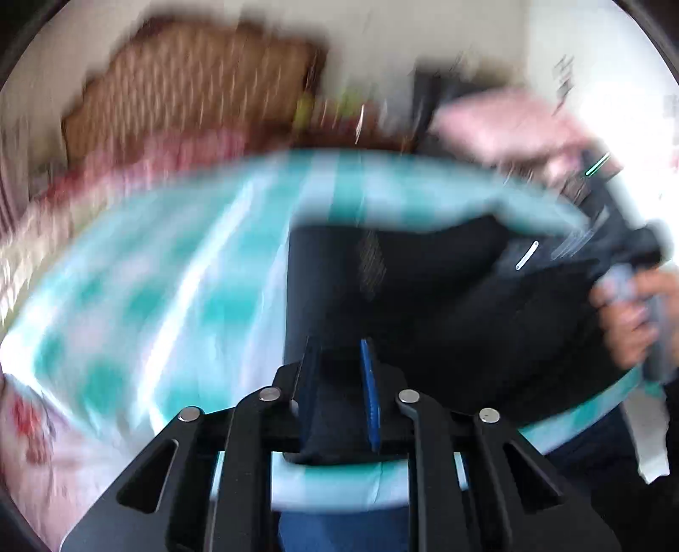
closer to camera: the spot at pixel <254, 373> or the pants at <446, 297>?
The spot at pixel <254, 373>
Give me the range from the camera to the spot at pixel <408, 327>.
Approx. 193 mm
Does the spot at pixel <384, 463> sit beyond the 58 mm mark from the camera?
Yes
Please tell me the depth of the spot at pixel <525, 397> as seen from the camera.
Approx. 147 mm
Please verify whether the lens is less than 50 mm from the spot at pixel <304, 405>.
No
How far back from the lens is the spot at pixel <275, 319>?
Approx. 209 mm
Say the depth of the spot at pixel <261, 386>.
Approx. 165 mm
